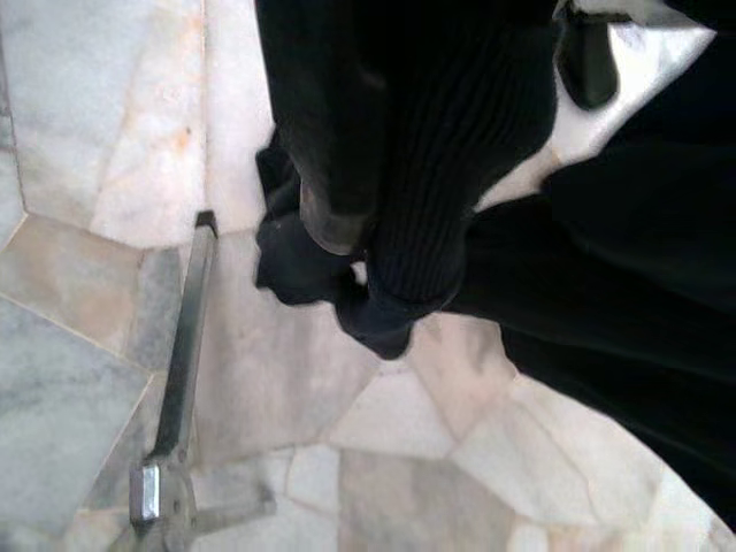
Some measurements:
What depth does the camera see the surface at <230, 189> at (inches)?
Its depth is about 23.7 in.

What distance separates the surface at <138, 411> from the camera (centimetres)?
It's about 62.8 cm away.

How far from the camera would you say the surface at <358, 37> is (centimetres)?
Roughly 6.8 cm from the viewpoint.

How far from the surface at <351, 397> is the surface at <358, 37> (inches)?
Estimated: 24.3 in.

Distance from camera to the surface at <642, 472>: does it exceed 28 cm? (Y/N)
Y

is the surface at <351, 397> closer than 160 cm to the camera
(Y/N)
Y

